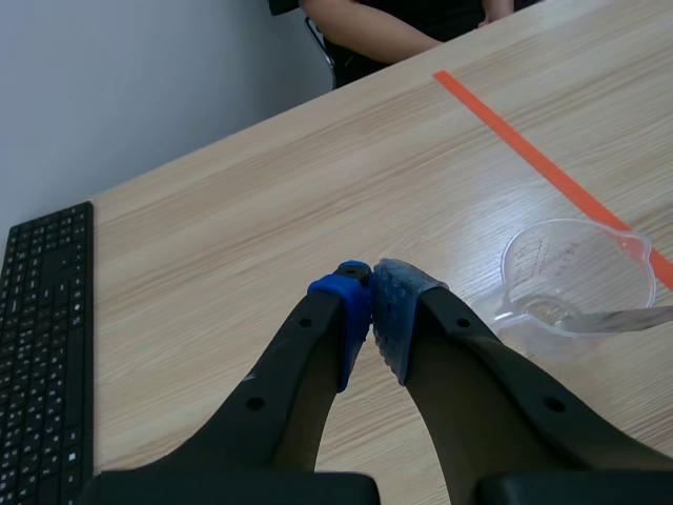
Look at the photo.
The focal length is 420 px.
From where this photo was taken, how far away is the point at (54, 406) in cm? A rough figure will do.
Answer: 39 centimeters
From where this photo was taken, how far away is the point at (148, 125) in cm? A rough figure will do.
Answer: 77 centimeters
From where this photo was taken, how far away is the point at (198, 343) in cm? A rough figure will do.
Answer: 41 centimeters
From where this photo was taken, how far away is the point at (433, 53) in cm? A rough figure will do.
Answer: 62 centimeters
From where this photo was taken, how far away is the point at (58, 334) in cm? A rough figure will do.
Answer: 45 centimeters
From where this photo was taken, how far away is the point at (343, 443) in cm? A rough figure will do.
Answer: 33 centimeters
